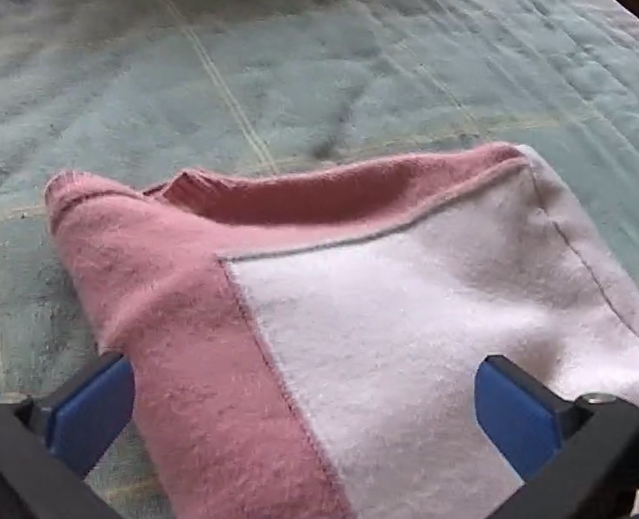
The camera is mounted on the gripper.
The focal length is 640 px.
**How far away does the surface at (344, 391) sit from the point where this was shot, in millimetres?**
226 millimetres

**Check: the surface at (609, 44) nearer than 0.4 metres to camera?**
no

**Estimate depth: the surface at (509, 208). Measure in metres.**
0.303 metres

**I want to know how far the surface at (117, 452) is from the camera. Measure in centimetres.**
23.9 centimetres

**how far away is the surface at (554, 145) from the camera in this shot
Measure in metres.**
0.446 metres

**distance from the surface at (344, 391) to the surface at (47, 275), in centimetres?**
15.0 centimetres

